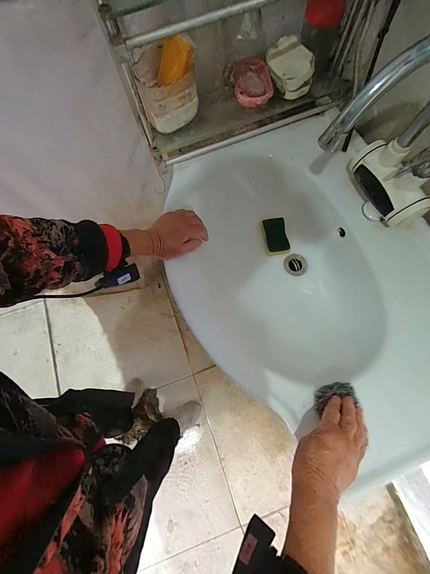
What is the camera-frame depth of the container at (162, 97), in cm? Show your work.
Edge pixels: (166, 38), (166, 134)
Actual size across the line of sight ≈ 19.1 cm
Apparent size = 134 - 38 = 96 px
Focal length ≈ 240 px
Distance = focal length × actual size / apparent size = 240 × 19.1 / 96 = 47.8 cm
